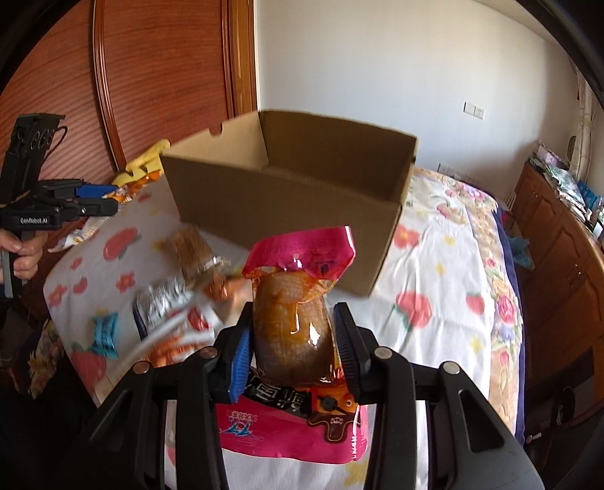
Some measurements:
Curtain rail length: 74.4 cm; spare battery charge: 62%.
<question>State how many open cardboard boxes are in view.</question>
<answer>There is one open cardboard box.</answer>
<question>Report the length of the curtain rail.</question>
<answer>74.4 cm</answer>
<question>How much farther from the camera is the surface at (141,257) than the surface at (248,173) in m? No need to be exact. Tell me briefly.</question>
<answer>That's about 0.09 meters.</answer>
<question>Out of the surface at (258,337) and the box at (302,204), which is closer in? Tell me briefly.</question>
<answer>The surface at (258,337) is nearer.</answer>
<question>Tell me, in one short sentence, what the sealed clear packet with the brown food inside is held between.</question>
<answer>It is between the two black gripper jaws.</answer>
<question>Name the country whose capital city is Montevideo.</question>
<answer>Uruguay</answer>
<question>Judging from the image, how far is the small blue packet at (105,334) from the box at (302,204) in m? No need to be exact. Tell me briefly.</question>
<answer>Estimated: 0.26 meters.</answer>
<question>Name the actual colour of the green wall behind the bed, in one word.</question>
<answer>White</answer>
